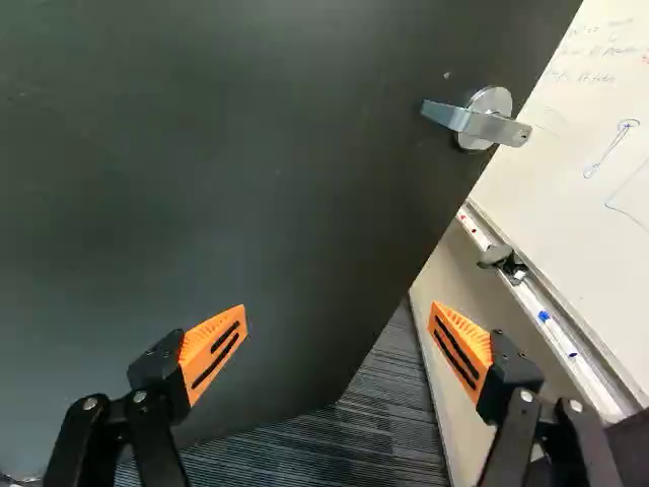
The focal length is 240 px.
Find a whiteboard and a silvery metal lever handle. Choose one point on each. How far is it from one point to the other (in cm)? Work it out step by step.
Whiteboard: pixel (566, 195), depth ≈ 63.8 cm
Silvery metal lever handle: pixel (483, 124), depth ≈ 26.9 cm
Offset across the image ≈ 45.8 cm
Depth offset = 63.8 − 26.9 = 36.9 cm
Distance = √(offset across the image² + depth offset²) = √(45.8² + 36.9²) = 58.8 cm
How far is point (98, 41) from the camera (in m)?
0.174
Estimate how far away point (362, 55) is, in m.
0.245
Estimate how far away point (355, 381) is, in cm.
105.0
